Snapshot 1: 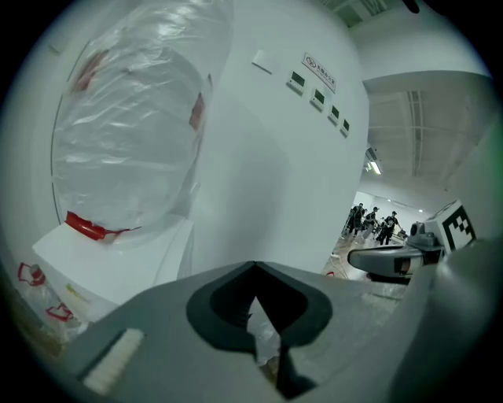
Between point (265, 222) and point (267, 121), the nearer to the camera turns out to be point (267, 121).
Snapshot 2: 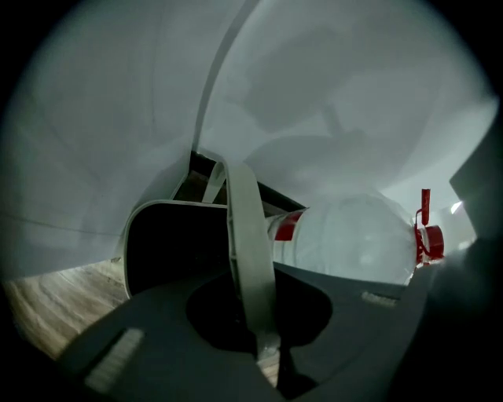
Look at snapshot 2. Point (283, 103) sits sixteen centimetres from the camera.
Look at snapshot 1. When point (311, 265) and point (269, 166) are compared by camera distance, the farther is point (311, 265).
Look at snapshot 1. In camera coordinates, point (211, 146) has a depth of thirty-one centimetres.
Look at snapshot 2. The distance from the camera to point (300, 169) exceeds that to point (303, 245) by eight centimetres.
